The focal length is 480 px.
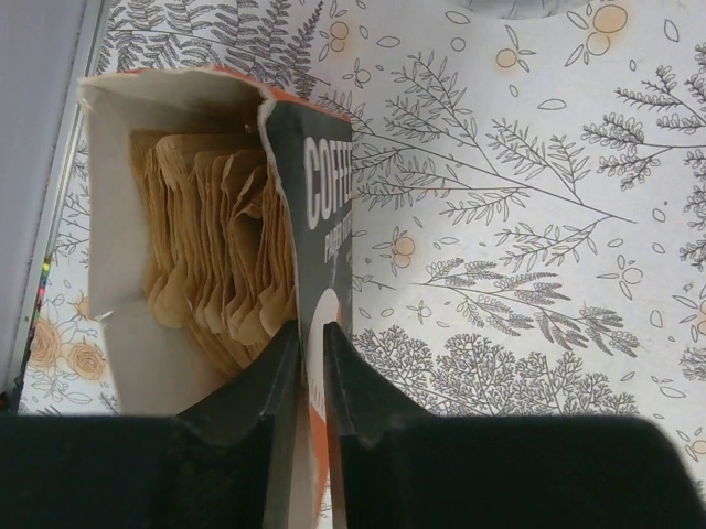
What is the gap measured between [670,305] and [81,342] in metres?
0.337

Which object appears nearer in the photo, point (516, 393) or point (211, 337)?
point (211, 337)

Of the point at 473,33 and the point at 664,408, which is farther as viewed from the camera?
the point at 664,408

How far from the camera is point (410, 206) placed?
0.790 ft

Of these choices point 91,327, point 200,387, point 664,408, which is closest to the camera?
point 200,387

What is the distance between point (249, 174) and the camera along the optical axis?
0.463 ft

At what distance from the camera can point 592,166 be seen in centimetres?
22.2

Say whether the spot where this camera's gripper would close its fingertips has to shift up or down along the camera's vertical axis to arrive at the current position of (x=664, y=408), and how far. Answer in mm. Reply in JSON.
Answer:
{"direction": "down", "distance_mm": 50}

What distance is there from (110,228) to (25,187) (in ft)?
0.818

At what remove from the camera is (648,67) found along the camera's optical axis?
21.0 centimetres

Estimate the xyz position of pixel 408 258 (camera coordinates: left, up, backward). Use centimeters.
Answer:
(-2.8, 0.3, -24.7)

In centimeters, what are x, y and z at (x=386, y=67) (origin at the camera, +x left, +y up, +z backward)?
(-1.6, 9.4, -22.8)

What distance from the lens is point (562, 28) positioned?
211mm

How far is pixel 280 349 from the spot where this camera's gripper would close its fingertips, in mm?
34

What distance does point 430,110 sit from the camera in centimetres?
22.9

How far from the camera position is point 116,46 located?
0.250 m

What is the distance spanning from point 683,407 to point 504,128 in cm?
16.1

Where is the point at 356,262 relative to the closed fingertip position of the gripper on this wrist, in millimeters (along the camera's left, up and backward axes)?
(-14, 21, -104)

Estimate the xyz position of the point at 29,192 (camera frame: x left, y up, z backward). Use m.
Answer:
(0.235, 0.053, -0.327)

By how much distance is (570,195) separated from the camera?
22.7 cm

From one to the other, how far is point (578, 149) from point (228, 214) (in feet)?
0.543

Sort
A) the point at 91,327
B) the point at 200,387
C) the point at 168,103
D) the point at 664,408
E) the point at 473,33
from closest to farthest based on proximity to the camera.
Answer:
the point at 168,103 < the point at 200,387 < the point at 473,33 < the point at 664,408 < the point at 91,327

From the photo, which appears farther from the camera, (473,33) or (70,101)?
(70,101)

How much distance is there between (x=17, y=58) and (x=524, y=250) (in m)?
0.305

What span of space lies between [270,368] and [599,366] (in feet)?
0.655

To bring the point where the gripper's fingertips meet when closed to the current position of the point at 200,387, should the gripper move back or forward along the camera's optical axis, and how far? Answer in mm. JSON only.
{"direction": "forward", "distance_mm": 21}

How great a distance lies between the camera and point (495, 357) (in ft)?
0.823
